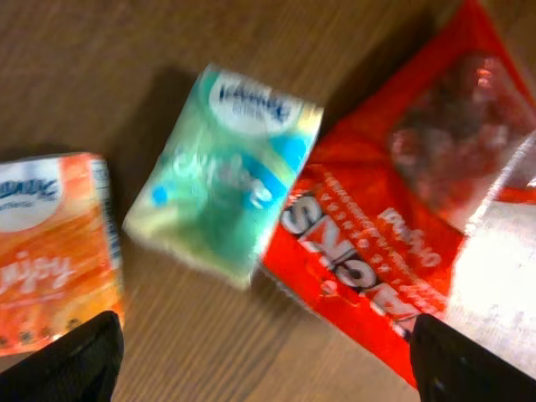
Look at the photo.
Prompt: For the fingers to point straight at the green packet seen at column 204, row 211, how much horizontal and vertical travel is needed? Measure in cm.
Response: Left: 2.3 centimetres / up: 1.0 centimetres.

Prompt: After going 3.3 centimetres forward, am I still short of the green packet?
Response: Yes.

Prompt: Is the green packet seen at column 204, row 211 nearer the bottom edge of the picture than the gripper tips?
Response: No.

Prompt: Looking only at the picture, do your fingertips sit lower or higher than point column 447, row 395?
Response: Higher.

